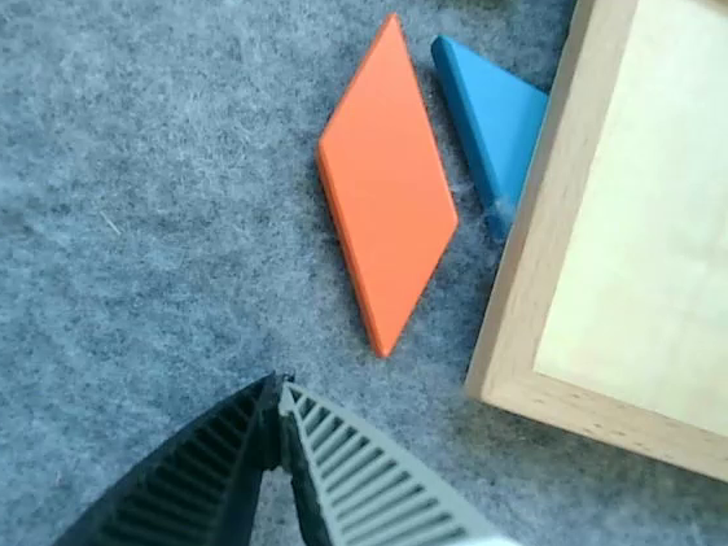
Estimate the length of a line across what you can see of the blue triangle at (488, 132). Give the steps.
Physical span ≈ 2.0 cm
Edge pixels: (459, 142), (543, 114)
Span in pixels = √((543 − 459)² + (142 − 114)²) = 89 px
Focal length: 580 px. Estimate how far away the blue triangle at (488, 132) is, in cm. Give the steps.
Depth = focal length × physical span ÷ span in pixels = 580 × 2.0 ÷ 89 = 13.0 cm
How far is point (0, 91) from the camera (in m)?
0.13
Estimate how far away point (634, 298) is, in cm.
13.5
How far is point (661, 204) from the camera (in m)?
0.14
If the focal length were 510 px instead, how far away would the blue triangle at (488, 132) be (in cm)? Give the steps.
Depth = focal length × physical span ÷ span in pixels = 510 × 2.0 ÷ 89 = 11.5 cm
